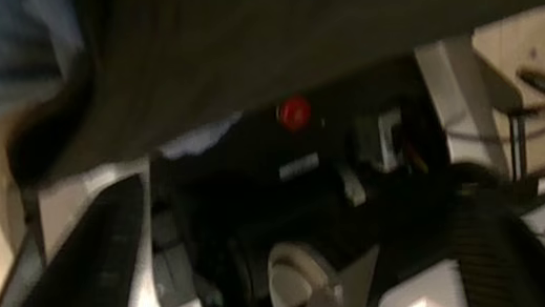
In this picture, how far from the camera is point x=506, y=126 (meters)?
0.684
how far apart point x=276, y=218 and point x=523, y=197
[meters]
0.249
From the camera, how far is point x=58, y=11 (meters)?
0.151
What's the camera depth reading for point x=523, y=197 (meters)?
0.421
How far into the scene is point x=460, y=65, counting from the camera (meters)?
0.656
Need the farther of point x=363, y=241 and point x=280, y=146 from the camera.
point x=280, y=146
